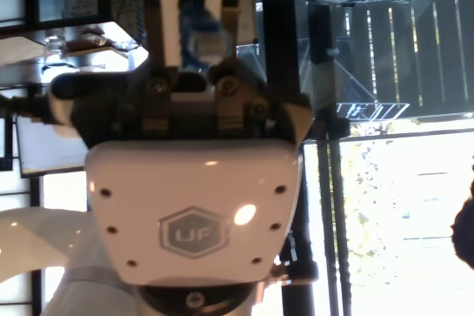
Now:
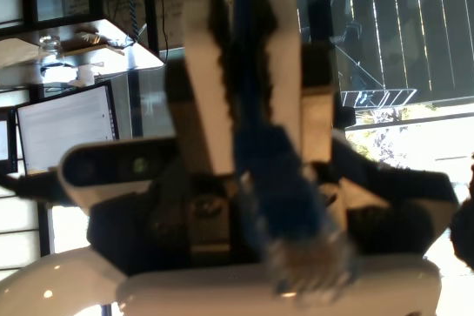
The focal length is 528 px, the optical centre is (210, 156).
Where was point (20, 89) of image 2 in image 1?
[19, 87]
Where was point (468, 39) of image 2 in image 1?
[459, 57]
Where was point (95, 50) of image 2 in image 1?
[98, 51]
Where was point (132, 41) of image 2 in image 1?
[137, 44]
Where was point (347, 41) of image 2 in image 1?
[341, 54]
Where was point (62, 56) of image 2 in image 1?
[66, 56]
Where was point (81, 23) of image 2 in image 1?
[86, 24]
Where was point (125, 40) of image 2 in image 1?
[130, 43]
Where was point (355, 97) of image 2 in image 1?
[348, 109]
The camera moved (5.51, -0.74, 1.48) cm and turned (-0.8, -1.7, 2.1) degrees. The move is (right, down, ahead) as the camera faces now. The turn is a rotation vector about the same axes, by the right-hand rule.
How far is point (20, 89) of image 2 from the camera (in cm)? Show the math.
In image 1: (19, 87)
Lens distortion: small
Corrected for the turn = (19, 87) rotated by (0.8, 1.7, -2.1) degrees = (34, 87)
Shift in x = 34 - 20 = 14 px
Pixels from centre = 34 - 210 = -176 px
Depth = (focal length * move right - pixels from centre * move ahead) / shift = (528 * 5.51 - (-176) * 1.48) / 14 = (2909.28 - (-260.48)) / 14 = 3169.76 / 14 = 226.4 cm
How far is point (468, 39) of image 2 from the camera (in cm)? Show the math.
In image 1: (459, 57)
Lens distortion: small
Corrected for the turn = (459, 57) rotated by (0.8, 1.7, -2.1) degrees = (475, 38)
Shift in x = 475 - 468 = 7 px, too small to triangulate
Depth ≈ 324.5 cm
